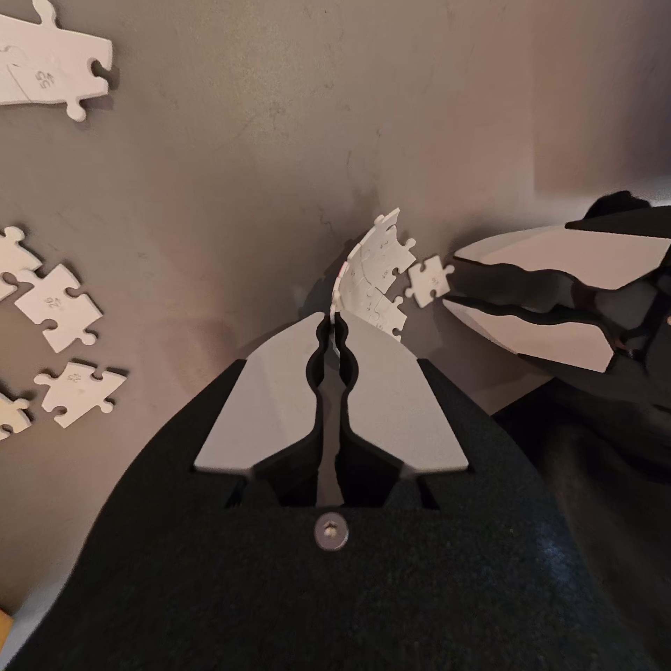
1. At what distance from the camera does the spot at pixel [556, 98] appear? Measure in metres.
About 0.175 m.
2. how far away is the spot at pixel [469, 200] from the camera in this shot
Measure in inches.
About 7.2 in.
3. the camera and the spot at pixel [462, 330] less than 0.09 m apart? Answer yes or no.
No.
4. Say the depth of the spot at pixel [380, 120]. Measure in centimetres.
About 14.8 cm.
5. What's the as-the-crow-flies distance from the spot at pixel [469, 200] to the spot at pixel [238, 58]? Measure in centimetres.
About 14.6 cm.
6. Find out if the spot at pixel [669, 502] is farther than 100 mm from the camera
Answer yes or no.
Yes.
